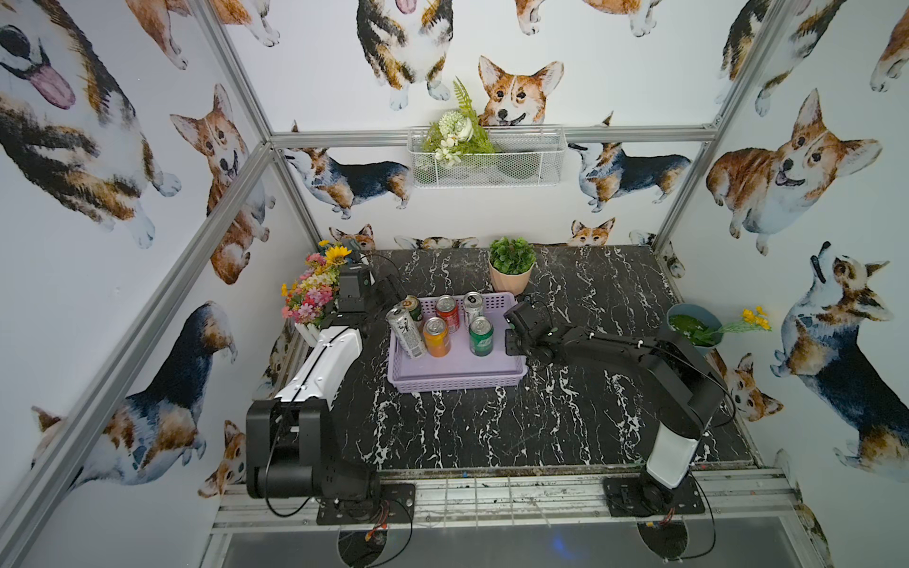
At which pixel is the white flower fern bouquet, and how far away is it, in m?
(458, 132), 0.789 m
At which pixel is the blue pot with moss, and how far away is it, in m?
(713, 325), 0.915 m
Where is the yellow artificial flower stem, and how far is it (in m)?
(752, 319), 0.825 m
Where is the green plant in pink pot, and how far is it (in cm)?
(511, 261), 101.9 cm
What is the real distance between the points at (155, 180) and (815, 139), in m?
1.240
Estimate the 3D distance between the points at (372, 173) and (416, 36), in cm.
38.4
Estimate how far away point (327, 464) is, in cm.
44.8
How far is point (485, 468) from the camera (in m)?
0.813
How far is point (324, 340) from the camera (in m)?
0.579
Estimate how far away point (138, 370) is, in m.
0.536
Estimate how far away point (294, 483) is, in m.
0.429
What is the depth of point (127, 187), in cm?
55.8
